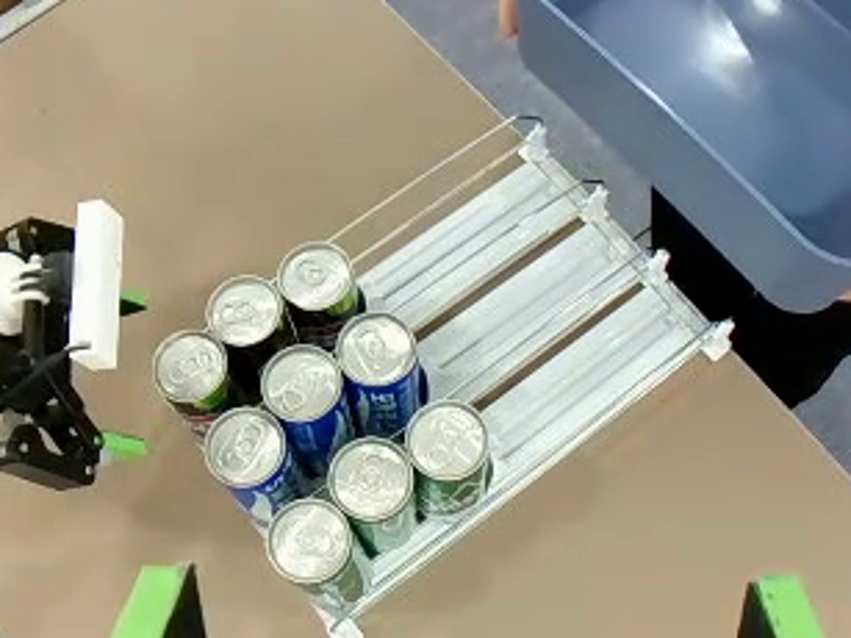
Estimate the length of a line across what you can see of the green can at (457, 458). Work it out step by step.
True size ~ 4.7 cm
Endpoints: (413, 468), (489, 452)
Size in pixels = sqrt((489 - 413)**2 + (468 - 452)**2) = 78 px
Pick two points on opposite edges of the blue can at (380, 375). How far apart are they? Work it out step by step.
True size ~ 4.5 cm
Endpoints: (350, 384), (419, 365)
Size in pixels = sqrt((419 - 350)**2 + (384 - 365)**2) = 72 px
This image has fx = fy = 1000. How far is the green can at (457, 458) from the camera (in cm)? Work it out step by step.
Distance from the camera = focal length * true size / size in pixels = 1000 * 4.7 / 78 = 60.3 cm
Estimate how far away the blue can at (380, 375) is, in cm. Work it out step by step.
Distance from the camera = focal length * true size / size in pixels = 1000 * 4.5 / 72 = 62.5 cm
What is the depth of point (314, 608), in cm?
70.2
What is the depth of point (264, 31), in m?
0.910
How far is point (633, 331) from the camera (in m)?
0.779
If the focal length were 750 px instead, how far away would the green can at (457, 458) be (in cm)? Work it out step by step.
Distance from the camera = focal length * true size / size in pixels = 750 * 4.7 / 78 = 45.2 cm
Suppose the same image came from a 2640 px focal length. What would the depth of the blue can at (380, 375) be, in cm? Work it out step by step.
Distance from the camera = focal length * true size / size in pixels = 2640 * 4.5 / 72 = 165.0 cm
